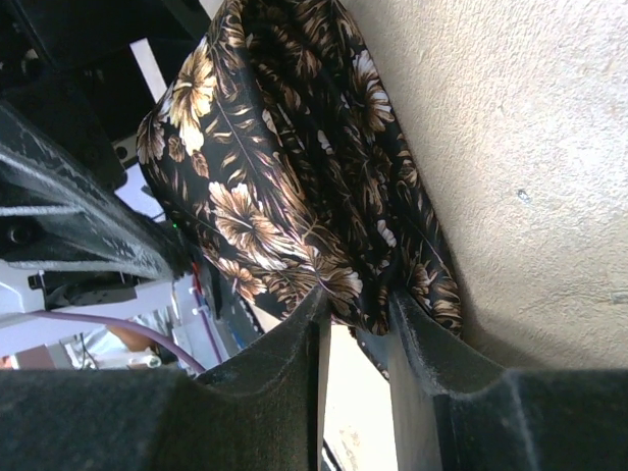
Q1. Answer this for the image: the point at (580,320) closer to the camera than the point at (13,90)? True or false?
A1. true

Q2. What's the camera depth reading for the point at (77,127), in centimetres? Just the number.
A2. 18.9

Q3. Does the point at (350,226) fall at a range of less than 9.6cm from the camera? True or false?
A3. false

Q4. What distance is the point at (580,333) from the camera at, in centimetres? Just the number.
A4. 8.5

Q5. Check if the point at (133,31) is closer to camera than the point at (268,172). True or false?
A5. false

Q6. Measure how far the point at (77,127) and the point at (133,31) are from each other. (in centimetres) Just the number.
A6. 4.6

